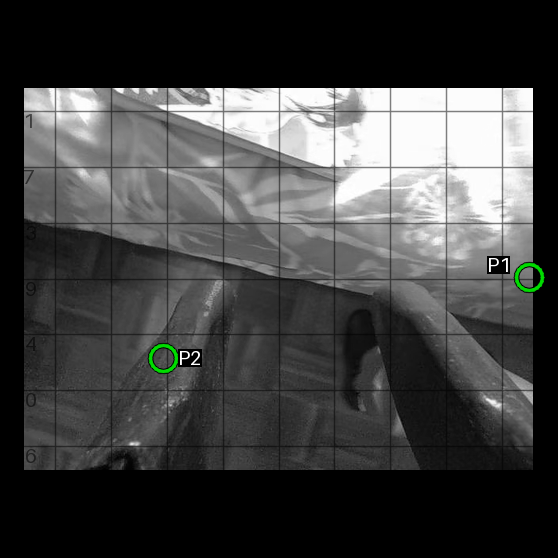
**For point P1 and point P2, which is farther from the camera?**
point P1

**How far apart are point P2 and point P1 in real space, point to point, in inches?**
~12 in

